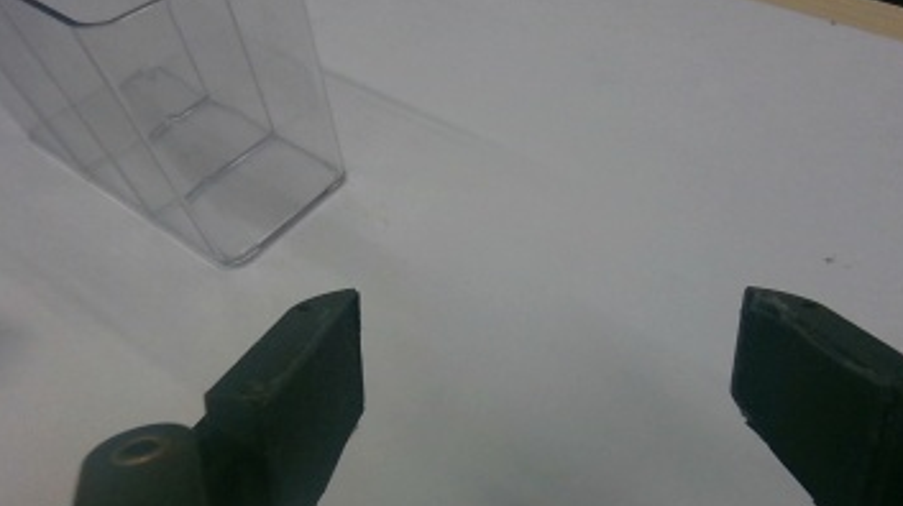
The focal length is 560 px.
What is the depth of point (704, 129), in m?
0.237
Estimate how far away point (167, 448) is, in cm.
6.1
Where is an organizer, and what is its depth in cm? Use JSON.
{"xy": [154, 77], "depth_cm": 14.7}
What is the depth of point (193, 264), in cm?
19.1
